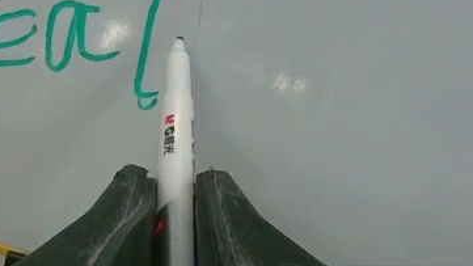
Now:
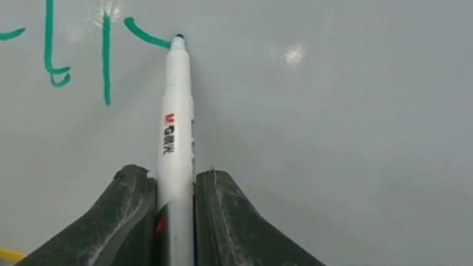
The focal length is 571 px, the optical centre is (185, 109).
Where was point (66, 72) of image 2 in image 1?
[154, 97]
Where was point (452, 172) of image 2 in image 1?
out of view
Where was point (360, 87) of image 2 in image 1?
[440, 131]
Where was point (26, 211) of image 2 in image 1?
hidden
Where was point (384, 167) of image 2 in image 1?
[453, 208]
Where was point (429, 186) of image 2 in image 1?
out of view
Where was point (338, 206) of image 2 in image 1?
[403, 243]
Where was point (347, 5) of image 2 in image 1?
[438, 53]
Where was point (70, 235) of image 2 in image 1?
on the gripper
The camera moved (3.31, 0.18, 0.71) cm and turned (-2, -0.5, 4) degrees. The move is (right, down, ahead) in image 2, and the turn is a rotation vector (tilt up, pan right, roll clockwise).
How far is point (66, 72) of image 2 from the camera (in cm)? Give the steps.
Match in image 1: (154, 97)
Lens distortion: small
Corrected for the turn = (154, 97) rotated by (2, 0.5, -4) degrees = (157, 79)
Disparity in x = 157 - 66 = 91 px
Pixels from centre = 157 - 185 = -28 px
Depth = (focal length * move right - pixels from centre * move ahead) / disparity = (571 * 3.31 - (-28) * 0.71) / 91 = (1890.01 - (-19.88)) / 91 = 1909.89 / 91 = 21.0 cm
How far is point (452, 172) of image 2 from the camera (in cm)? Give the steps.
Match in image 1: out of view, so can't triangulate
Depth: about 20.5 cm
